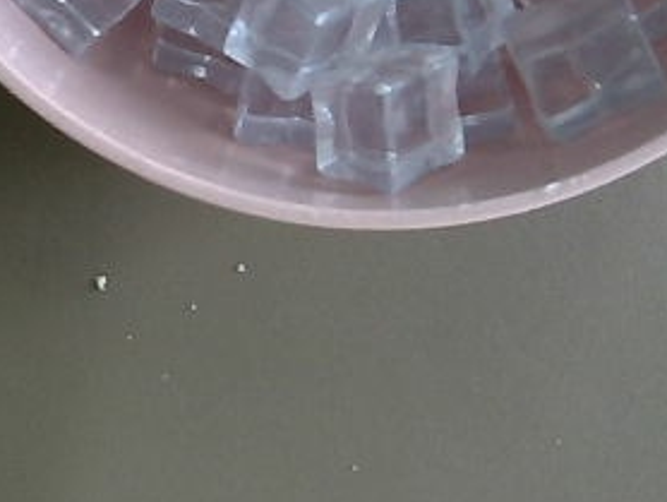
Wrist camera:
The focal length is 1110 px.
[request] what depth is the point at x=296, y=58 at
[inches]
[reply] approx. 8.4 inches
[request] what's the real distance the point at x=605, y=455 to the point at x=459, y=411
[inches]
[reply] approx. 1.6 inches
[request] depth from camera for the point at x=459, y=411
[inches]
[reply] approx. 12.0 inches
[request] What's the range from the camera to the point at x=176, y=126 (inches)?
[reply] approx. 9.1 inches
[request] From where this photo was taken, how far away is the point at x=32, y=154 (inches)?
[reply] approx. 11.2 inches
[request] i need the depth for the point at x=308, y=150
[inches]
[reply] approx. 9.2 inches
[request] Estimate how far from the lens the point at x=305, y=145 is. [inches]
[reply] approx. 9.2 inches
